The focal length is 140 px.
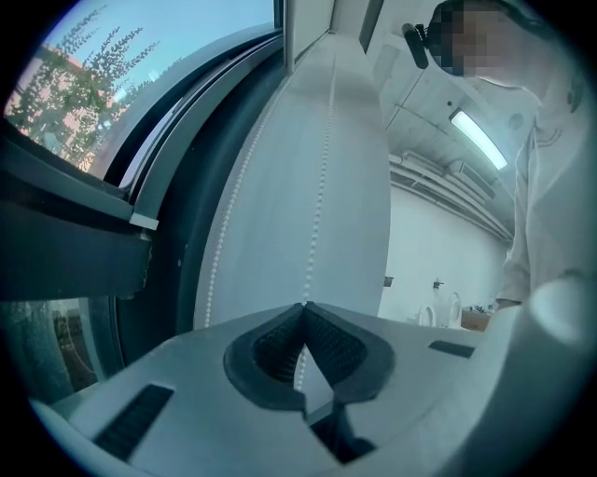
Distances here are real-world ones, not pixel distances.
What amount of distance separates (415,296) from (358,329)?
227.8 centimetres

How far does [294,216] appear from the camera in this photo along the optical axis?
17.8 cm

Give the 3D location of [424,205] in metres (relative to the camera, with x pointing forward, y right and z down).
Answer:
(1.827, 2.046, -0.523)

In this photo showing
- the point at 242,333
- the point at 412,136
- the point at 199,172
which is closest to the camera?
the point at 242,333

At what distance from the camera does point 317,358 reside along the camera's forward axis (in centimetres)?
8.4

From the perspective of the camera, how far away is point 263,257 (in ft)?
0.567

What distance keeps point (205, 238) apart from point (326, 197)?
0.160 metres

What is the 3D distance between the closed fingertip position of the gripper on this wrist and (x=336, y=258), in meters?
0.073

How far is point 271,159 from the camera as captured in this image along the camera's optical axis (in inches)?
7.26

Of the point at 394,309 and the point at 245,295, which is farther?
the point at 394,309

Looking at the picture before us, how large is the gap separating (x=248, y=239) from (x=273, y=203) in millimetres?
57

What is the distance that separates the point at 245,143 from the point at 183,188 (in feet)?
0.366

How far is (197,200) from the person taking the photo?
0.433 ft

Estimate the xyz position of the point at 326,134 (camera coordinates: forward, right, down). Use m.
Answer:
(0.194, 0.042, -0.165)

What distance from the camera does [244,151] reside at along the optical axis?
6.94 inches

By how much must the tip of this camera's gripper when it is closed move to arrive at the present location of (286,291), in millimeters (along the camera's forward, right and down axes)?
(60, -24, 15)

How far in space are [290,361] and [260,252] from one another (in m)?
0.122

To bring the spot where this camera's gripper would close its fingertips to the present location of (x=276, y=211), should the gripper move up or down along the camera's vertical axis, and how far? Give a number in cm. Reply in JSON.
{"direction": "up", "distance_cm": 8.7}

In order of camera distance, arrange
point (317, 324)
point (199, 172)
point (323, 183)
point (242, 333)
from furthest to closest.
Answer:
1. point (323, 183)
2. point (199, 172)
3. point (317, 324)
4. point (242, 333)

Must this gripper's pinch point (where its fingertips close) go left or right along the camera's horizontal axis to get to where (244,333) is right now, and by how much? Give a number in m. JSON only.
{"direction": "left", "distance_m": 0.038}

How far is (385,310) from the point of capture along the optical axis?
1.490 metres

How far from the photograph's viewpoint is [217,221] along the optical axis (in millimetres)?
161

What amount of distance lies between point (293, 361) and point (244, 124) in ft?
0.914

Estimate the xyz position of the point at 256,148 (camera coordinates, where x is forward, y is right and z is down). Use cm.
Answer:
(18.5, -6.4, -13.3)

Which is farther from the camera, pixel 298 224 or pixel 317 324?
pixel 298 224

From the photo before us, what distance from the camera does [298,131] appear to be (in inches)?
7.57

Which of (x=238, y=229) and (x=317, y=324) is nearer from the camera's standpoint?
(x=317, y=324)
